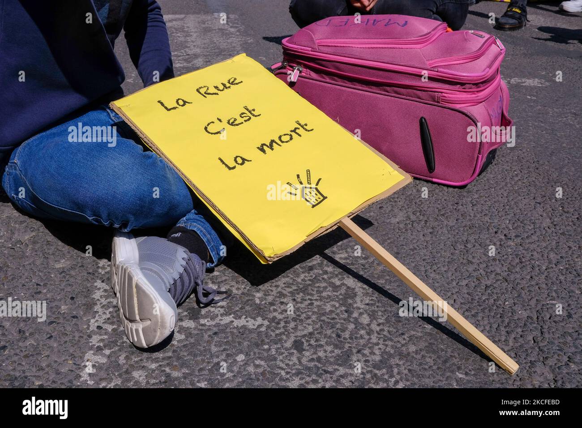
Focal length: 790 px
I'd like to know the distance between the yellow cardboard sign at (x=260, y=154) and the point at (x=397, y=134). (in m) approx. 0.45 m
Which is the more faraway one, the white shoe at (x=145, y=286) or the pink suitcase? the pink suitcase
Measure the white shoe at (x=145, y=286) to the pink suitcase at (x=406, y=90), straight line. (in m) approx. 0.84 m
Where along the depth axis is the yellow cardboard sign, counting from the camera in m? approx. 1.64 m
